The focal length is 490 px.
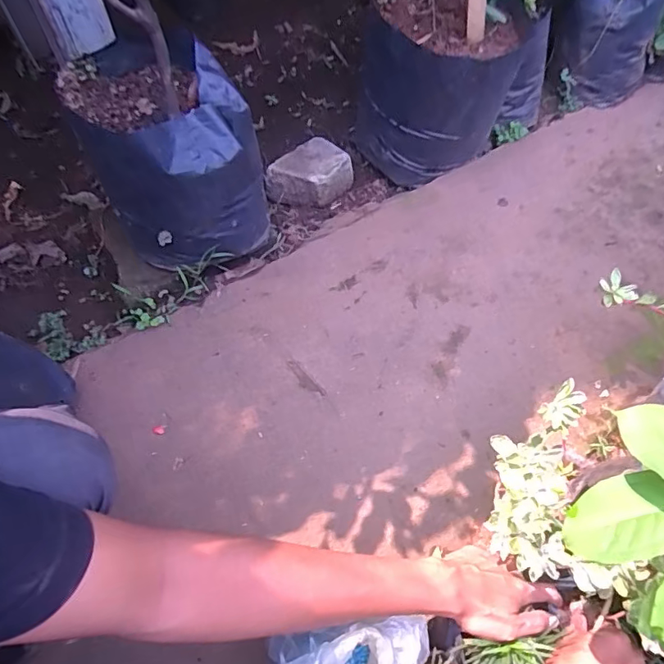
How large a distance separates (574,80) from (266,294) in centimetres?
73.8

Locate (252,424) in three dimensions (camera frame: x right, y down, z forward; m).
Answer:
(-0.108, 0.129, 0.675)

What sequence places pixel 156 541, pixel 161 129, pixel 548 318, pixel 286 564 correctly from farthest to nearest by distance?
pixel 548 318 > pixel 161 129 > pixel 286 564 > pixel 156 541

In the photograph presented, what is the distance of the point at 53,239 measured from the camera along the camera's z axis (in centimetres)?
91.2

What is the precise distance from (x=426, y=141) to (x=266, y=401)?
50.0 cm

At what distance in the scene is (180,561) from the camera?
12.95 inches

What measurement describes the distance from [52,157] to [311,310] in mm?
657

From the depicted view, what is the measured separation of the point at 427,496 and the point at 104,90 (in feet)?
2.205

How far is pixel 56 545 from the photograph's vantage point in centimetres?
27.8

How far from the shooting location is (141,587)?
0.306m

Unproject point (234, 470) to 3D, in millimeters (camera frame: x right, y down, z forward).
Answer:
(-127, 183, 639)

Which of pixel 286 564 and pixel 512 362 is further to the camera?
pixel 512 362

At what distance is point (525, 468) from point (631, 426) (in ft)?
0.606

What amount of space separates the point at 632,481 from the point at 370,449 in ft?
1.295

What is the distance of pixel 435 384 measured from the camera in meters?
0.707

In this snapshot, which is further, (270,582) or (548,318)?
(548,318)

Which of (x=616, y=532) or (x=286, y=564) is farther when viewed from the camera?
(x=286, y=564)

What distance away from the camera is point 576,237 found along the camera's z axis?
0.839 meters

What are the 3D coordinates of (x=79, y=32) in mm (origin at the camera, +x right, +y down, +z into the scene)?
(-304, -360, 660)

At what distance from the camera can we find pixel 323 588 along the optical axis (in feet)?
1.215

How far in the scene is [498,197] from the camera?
0.880 metres

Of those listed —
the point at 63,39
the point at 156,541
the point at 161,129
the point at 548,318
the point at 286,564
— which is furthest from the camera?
the point at 548,318

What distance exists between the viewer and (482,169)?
91.6 cm
